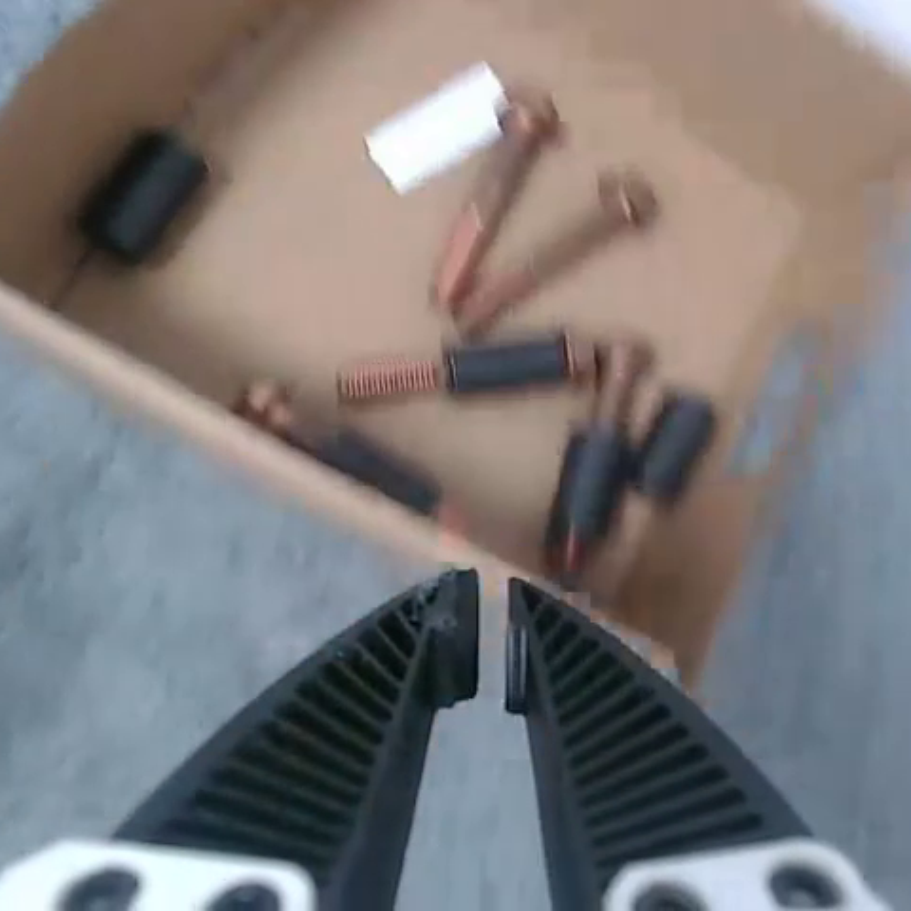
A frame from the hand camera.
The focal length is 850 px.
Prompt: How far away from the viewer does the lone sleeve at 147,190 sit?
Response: I'd say 22.8 cm.

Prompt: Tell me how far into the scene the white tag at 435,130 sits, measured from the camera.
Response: It's about 26.9 cm away.

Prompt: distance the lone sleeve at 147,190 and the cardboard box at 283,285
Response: That's roughly 4.2 cm.

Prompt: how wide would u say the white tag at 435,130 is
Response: I'd say 2.3 cm.

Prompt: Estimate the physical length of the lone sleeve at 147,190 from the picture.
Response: 3.8 cm or so.

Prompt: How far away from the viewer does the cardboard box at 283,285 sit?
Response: Around 25.0 cm.

